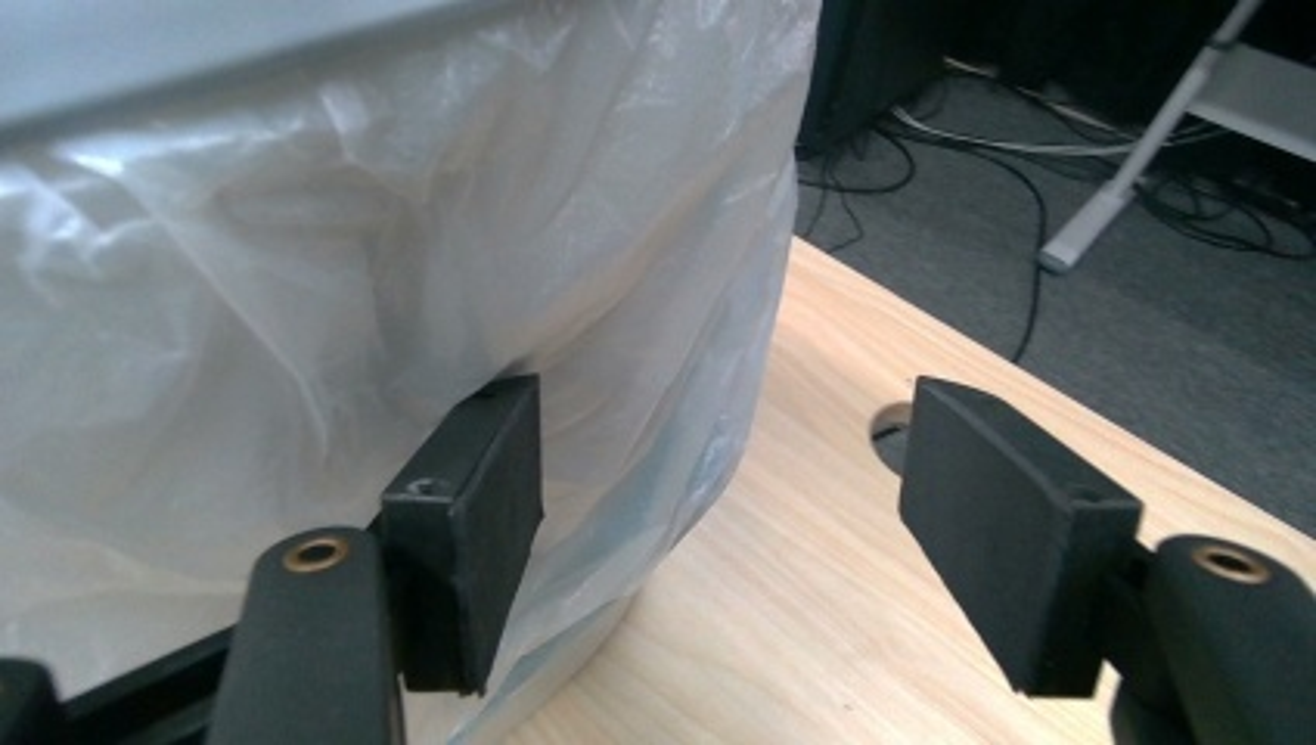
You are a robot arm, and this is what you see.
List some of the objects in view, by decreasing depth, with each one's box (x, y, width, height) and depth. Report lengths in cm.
1. black cable: [906, 78, 44, 43]; 193.8 cm
2. black cable: [947, 68, 183, 78]; 186.9 cm
3. black cable: [1003, 152, 114, 31]; 176.8 cm
4. black cable: [1136, 174, 180, 87]; 164.8 cm
5. metal furniture leg: [1040, 0, 223, 273]; 157.4 cm

